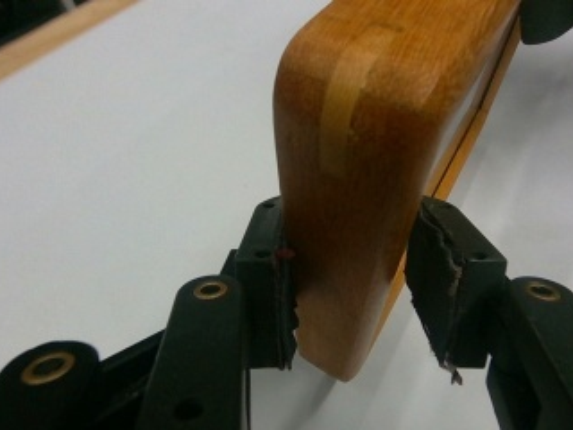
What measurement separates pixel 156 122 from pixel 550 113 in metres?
0.253

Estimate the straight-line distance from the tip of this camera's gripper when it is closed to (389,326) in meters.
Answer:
0.072

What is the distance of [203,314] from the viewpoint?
68 mm

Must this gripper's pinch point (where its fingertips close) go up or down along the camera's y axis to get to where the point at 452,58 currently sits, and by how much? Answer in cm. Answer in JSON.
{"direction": "up", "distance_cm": 3.1}

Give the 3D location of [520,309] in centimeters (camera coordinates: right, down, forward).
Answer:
(4.0, 1.6, 6.4)

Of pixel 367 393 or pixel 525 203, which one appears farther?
pixel 525 203

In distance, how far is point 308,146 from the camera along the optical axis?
69mm

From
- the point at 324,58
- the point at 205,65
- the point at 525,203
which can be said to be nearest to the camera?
the point at 324,58

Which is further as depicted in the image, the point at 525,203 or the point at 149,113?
the point at 149,113

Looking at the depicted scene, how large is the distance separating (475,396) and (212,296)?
125 millimetres

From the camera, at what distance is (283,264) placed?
8.5 cm

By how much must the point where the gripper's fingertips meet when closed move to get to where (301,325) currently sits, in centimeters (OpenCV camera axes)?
(-1.4, 2.7, 0.6)

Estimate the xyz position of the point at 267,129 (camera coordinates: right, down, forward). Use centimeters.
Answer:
(-1.1, -5.3, 24.5)

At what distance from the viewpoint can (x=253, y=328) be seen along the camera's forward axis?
0.265 feet

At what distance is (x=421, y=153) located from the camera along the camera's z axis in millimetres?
62

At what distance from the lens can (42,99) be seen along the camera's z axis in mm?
288

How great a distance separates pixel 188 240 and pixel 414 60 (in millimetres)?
160

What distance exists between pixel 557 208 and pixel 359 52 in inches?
7.23

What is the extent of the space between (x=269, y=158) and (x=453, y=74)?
0.571 ft

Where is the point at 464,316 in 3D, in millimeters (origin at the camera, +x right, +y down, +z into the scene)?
(35, 20, 74)

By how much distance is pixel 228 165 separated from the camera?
0.229 meters

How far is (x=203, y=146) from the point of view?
24.1 cm

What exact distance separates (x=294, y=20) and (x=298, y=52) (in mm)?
295

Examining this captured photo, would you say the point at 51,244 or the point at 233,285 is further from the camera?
the point at 51,244

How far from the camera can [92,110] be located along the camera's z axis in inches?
10.79

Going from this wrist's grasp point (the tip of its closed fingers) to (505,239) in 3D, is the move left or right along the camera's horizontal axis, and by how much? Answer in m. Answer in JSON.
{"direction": "right", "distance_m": 0.089}

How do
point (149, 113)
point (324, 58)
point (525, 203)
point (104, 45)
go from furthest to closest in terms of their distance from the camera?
1. point (104, 45)
2. point (149, 113)
3. point (525, 203)
4. point (324, 58)
